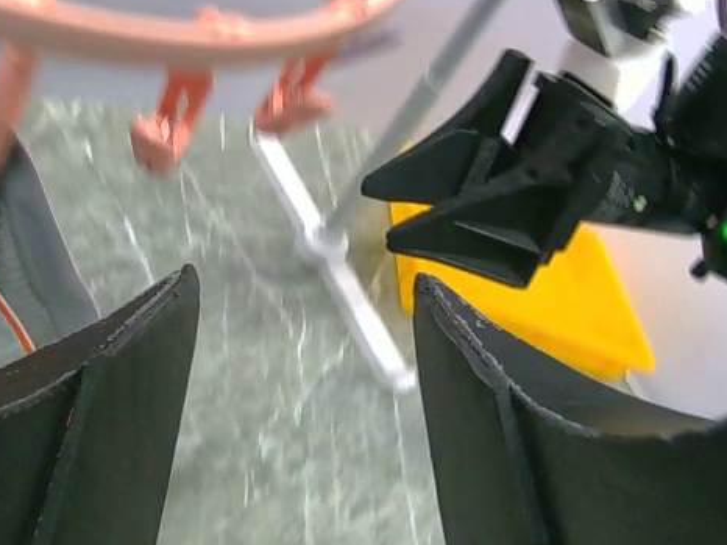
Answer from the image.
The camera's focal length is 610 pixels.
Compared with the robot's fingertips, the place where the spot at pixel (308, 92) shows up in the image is higher.
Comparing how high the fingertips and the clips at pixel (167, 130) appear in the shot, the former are lower.
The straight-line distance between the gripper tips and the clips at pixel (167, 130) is 10.1 cm.
